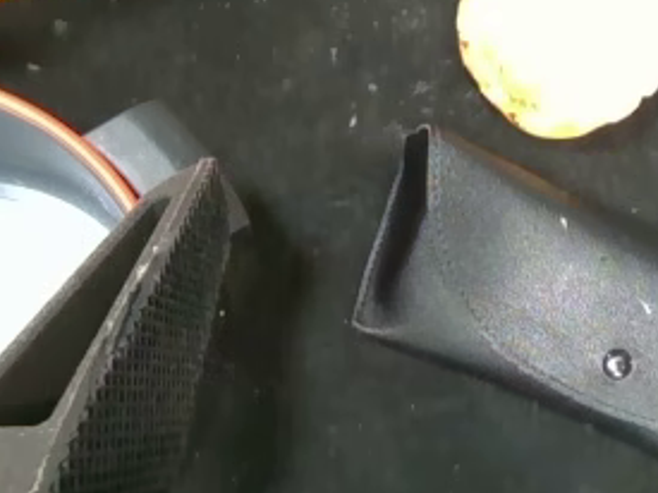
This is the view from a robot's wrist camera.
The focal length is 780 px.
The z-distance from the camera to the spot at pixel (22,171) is 25 centimetres.
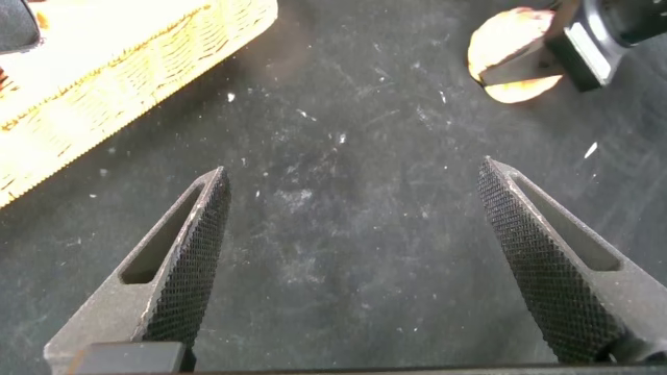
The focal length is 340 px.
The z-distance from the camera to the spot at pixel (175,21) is 20 centimetres.
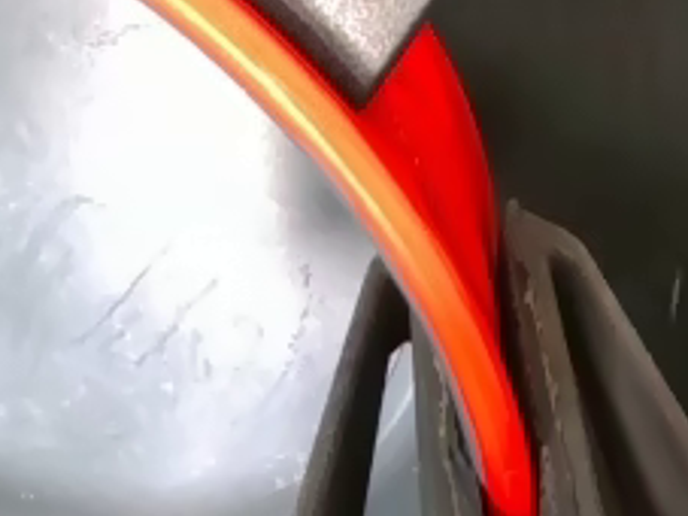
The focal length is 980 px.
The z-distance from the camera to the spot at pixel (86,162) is 13 centimetres.
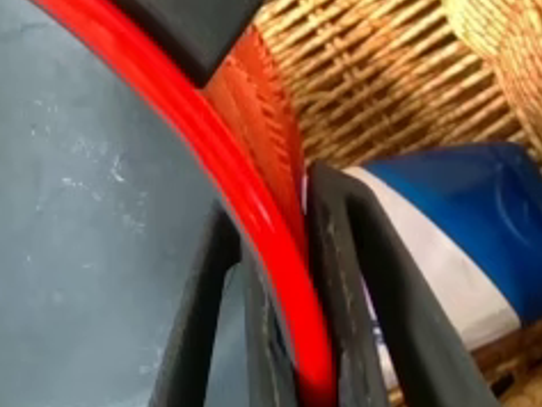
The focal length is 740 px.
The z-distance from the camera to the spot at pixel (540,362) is 18 centimetres.
